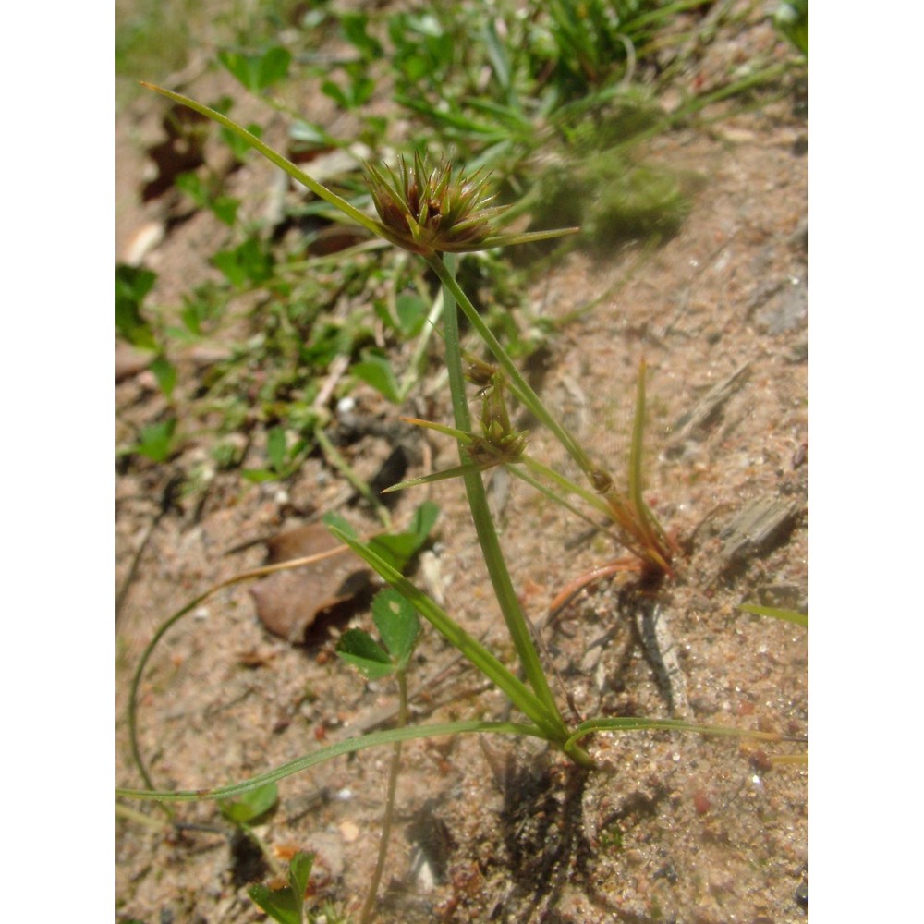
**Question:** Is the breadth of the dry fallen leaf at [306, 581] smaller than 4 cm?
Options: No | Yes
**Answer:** Yes

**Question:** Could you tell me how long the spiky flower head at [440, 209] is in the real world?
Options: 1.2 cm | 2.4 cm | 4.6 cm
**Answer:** 2.4 cm

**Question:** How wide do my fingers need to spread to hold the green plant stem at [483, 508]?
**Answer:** 0.2 cm.

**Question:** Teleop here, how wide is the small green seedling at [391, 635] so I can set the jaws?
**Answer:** 1.2 cm.

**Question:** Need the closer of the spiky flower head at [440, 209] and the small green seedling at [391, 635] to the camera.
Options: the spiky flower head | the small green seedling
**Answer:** the spiky flower head

